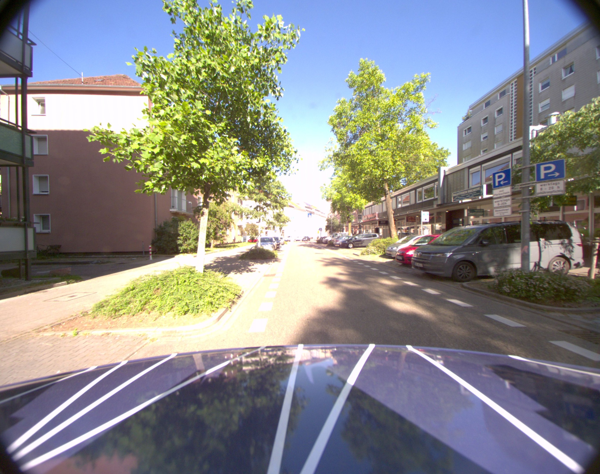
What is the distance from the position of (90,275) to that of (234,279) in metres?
6.41

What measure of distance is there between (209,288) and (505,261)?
346 inches

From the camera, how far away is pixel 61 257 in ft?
49.5

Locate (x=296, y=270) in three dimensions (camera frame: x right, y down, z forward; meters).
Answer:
(-0.21, 1.51, 10.39)

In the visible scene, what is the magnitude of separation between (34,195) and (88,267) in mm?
9447

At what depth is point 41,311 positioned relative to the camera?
4.74m

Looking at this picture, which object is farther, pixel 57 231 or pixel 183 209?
pixel 183 209

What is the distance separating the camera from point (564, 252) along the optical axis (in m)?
6.80

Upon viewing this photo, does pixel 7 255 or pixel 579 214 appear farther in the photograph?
pixel 579 214

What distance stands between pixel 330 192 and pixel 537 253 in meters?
23.2

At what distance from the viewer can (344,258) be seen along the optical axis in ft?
50.7

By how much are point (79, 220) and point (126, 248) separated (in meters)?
3.76

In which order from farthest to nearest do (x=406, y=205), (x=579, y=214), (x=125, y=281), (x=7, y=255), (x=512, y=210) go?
(x=406, y=205)
(x=579, y=214)
(x=125, y=281)
(x=7, y=255)
(x=512, y=210)

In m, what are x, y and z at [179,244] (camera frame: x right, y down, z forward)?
(-8.86, 0.35, 15.35)

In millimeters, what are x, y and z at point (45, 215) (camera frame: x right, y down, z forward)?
(-18308, -1733, 15078)

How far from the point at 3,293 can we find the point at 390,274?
41.1ft

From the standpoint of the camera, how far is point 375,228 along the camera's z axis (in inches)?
1453

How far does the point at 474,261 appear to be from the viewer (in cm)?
658

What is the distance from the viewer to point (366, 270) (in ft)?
33.3

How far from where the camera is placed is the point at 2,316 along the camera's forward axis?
4448 millimetres

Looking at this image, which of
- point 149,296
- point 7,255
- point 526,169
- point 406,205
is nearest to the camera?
point 149,296

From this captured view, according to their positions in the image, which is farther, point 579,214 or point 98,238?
point 98,238

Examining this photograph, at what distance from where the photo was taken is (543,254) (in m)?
6.71
